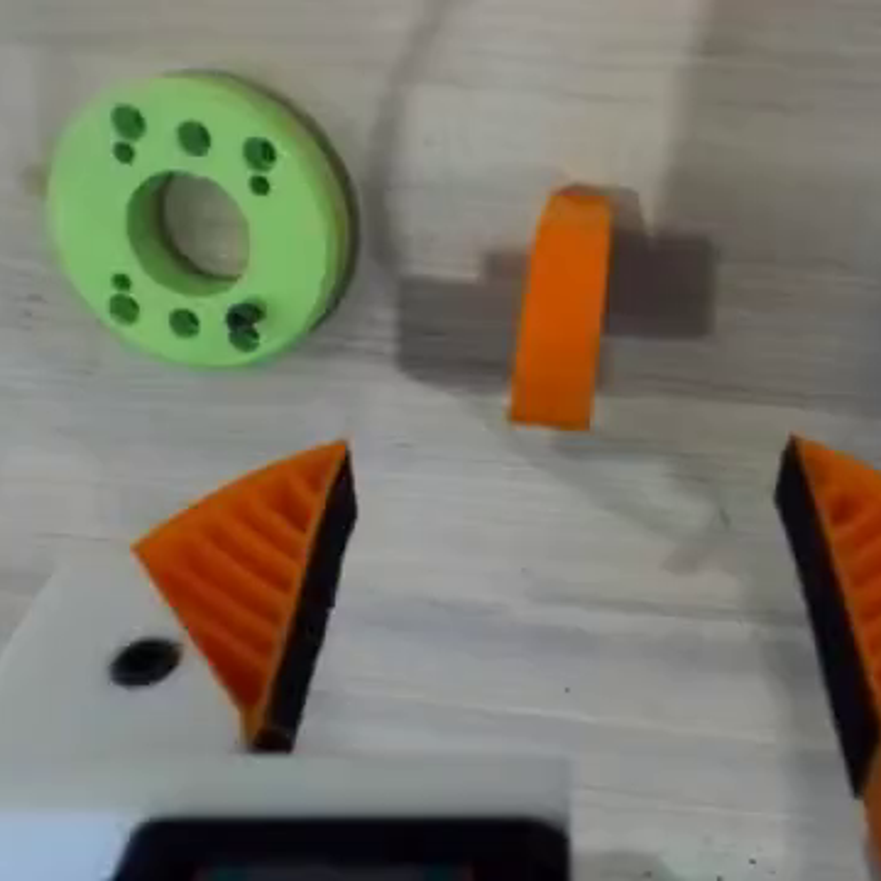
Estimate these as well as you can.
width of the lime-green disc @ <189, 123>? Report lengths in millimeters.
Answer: About 90mm
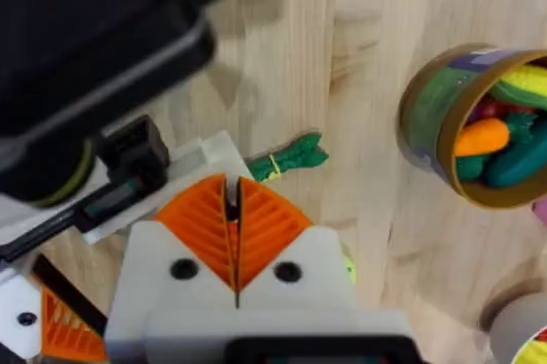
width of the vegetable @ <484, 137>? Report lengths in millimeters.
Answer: About 28mm
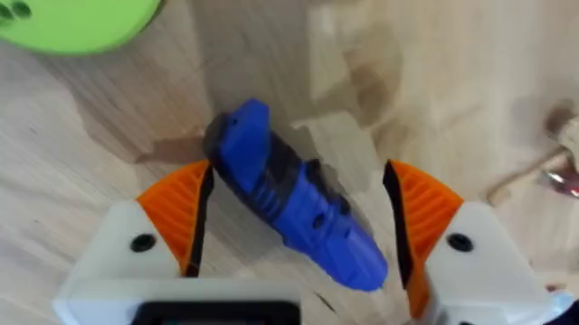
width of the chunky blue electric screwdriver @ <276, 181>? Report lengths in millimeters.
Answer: About 46mm
